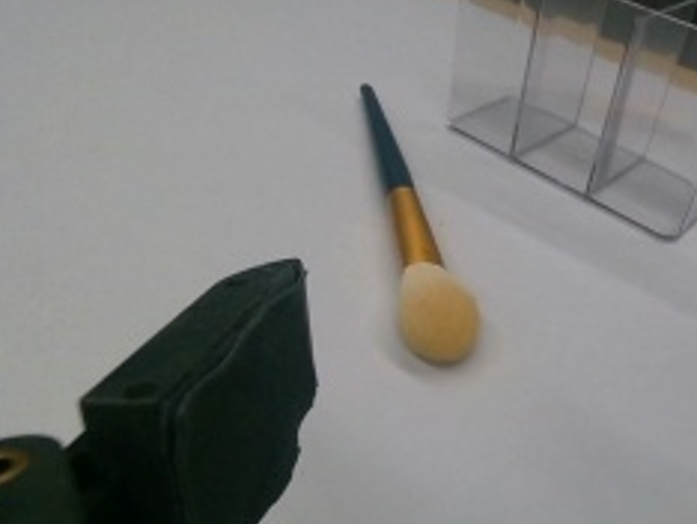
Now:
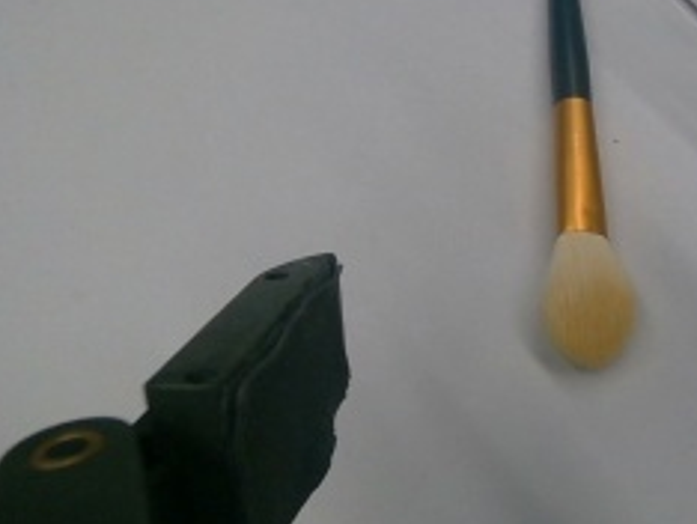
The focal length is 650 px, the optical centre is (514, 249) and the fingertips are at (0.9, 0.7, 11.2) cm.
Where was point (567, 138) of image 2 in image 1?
[401, 209]
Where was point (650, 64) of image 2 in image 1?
[460, 178]
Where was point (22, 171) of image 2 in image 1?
out of view
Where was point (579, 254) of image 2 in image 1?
[425, 276]
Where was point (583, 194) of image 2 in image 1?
[420, 241]
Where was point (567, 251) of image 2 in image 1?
[415, 274]
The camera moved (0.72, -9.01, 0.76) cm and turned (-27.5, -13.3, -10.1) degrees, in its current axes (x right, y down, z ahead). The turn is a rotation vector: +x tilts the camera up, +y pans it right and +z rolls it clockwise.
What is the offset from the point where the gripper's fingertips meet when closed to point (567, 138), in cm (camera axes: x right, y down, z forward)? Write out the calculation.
Same point in image 1: (401, 209)
Lens distortion: small
Corrected for the turn = (401, 209) rotated by (27.5, 13.3, 10.1) degrees = (590, -148)
Disparity in y = -148 − 138 = -286 px
Pixels from centre = -148 − 249 = -397 px
Depth = (focal length × move down − pixels from centre × move ahead) ÷ disparity = (650 × (-9.01) − (-397) × 0.76) ÷ (-286) = (-5856.5 − (-301.72)) ÷ (-286) = -5554.78 ÷ (-286) = 19.4 cm
Right of the camera = (x − centre x) × depth ÷ focal length = (567 − 514) × 19.4 ÷ 650 = 1.6 cm
Down from the camera = (y − centre y) × depth ÷ focal length = (138 − 249) × 19.4 ÷ 650 = -3.3 cm
From the fingertips = (right, down, depth) − fingertips = (1.6, -3.3, 19.4) − (0.9, 0.7, 11.2) = (0.7, -4.0, 8.2) cm
Would closing now pinch that exact spot? no
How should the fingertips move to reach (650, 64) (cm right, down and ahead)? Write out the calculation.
Same point in image 1: (460, 178)
Lens distortion: small
Corrected for the turn = (460, 178) rotated by (27.5, 13.3, 10.1) degrees = (667, -184)
Disparity in y = -184 − 64 = -248 px
Pixels from centre = -184 − 249 = -433 px
Depth = (focal length × move down − pixels from centre × move ahead) ÷ disparity = (650 × (-9.01) − (-433) × 0.76) ÷ (-248) = (-5856.5 − (-329.08)) ÷ (-248) = -5527.42 ÷ (-248) = 22.3 cm
Right of the camera = (x − centre x) × depth ÷ focal length = (650 − 514) × 22.3 ÷ 650 = 4.7 cm
Down from the camera = (y − centre y) × depth ÷ focal length = (64 − 249) × 22.3 ÷ 650 = -6.3 cm
From the fingertips = (right, down, depth) − fingertips = (4.7, -6.3, 22.3) − (0.9, 0.7, 11.2) = (3.8, -7.0, 11.1) cm
Would closing now pinch that exact spot? no
